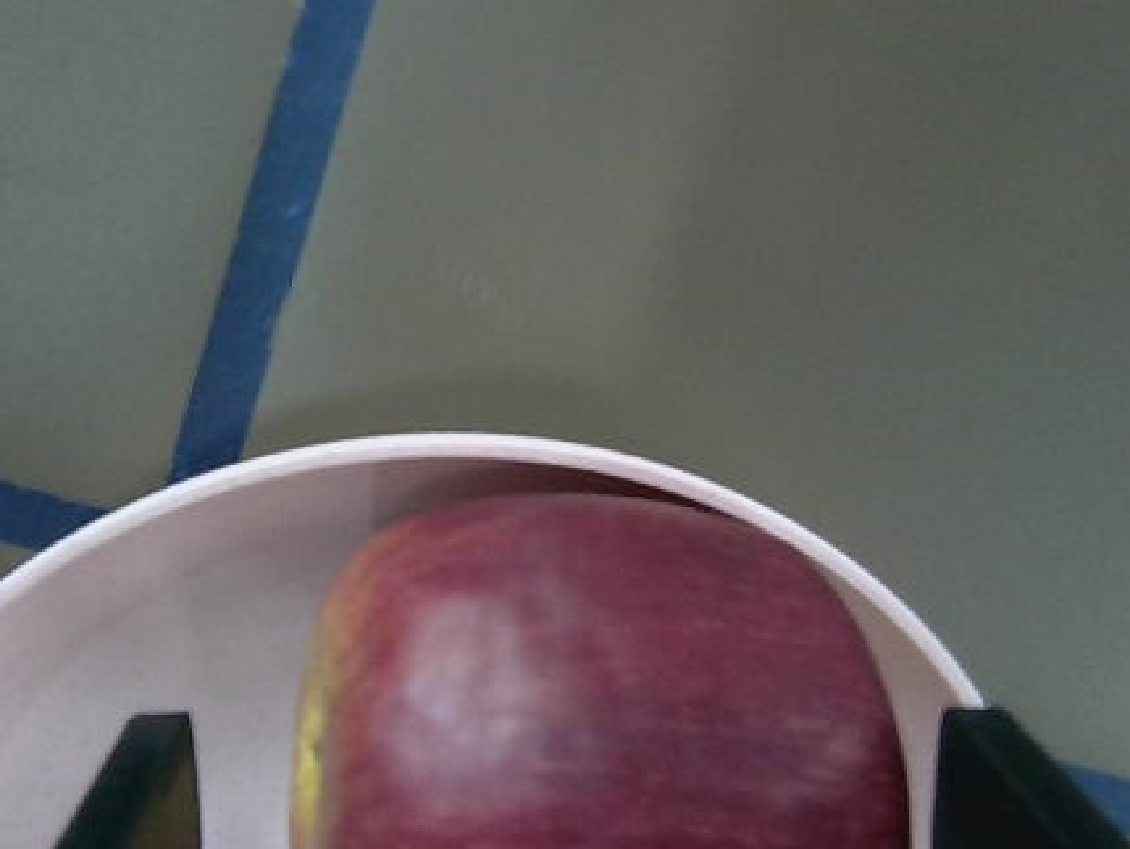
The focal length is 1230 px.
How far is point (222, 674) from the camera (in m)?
0.19
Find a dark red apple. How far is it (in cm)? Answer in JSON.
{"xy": [600, 784], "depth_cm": 13.3}
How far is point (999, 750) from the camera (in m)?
0.13
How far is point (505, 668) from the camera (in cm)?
13.8
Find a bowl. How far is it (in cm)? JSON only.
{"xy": [180, 600], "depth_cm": 18.3}
